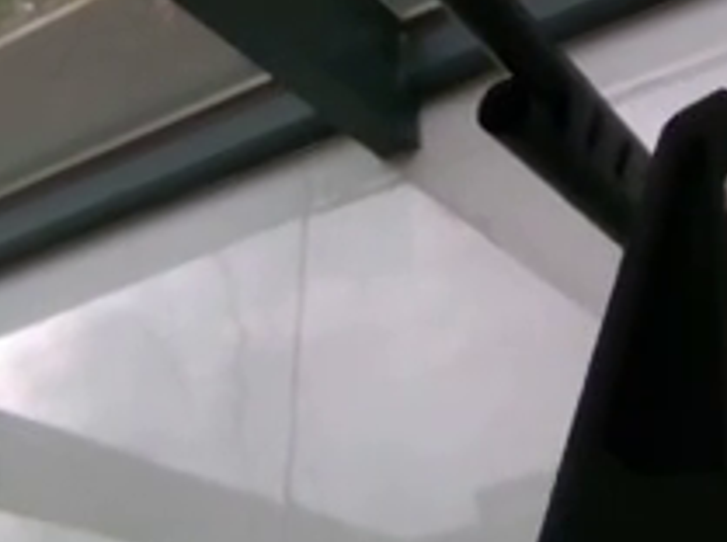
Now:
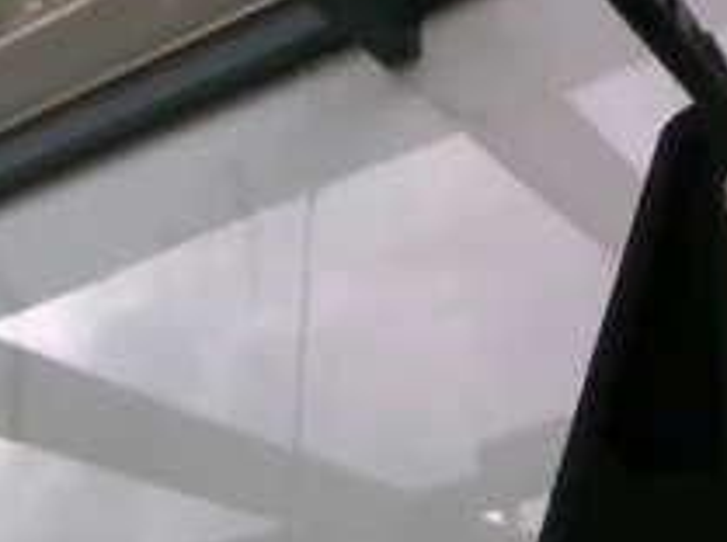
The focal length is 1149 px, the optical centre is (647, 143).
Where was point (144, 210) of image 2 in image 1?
[124, 297]
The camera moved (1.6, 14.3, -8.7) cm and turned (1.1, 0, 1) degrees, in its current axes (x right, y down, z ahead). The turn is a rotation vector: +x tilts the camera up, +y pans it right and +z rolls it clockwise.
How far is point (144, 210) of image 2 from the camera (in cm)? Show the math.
Match in image 1: (124, 297)
Lens distortion: small
With the camera's turn undone = (124, 297) rotated by (-1.1, 0, -1) degrees = (125, 329)
Parallax in y = 329 - 210 = 119 px
Pixels from centre = 329 - 143 = 186 px
Depth = (focal length × move down - pixels from centre × move ahead) / parallax = (1149 × 14.3 - 186 × (-8.7)) / 119 = (16430.7 - (-1618.2)) / 119 = 18048.9 / 119 = 151.7 cm
